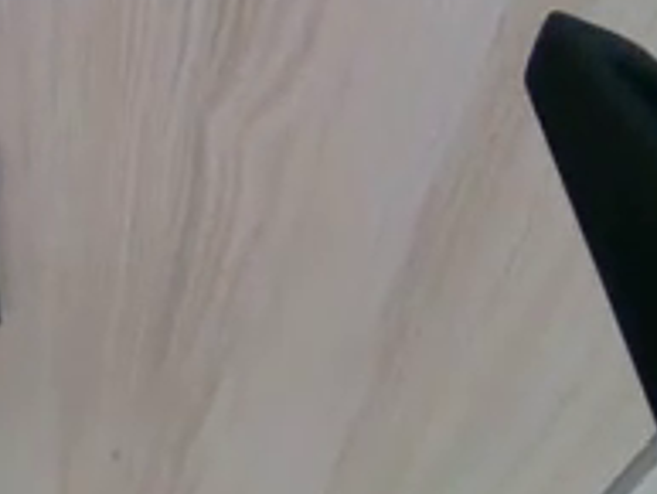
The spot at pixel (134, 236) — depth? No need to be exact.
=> 523 mm
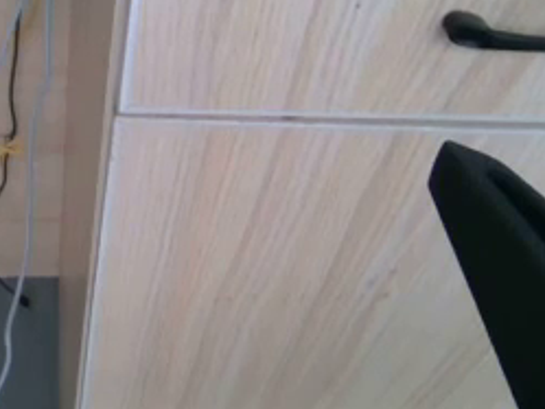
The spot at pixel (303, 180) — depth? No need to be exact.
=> 444 mm
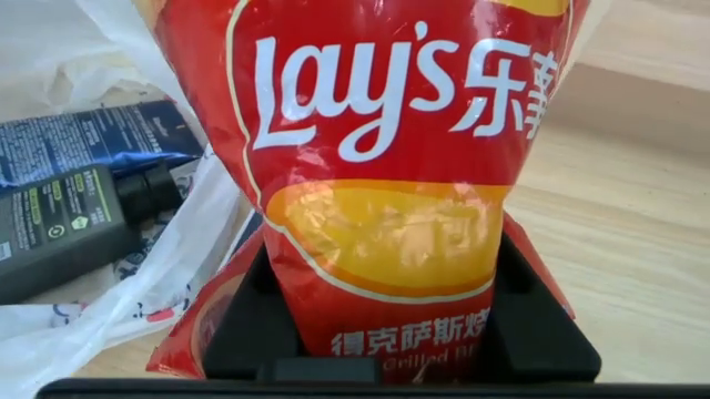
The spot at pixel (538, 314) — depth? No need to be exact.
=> 75 mm
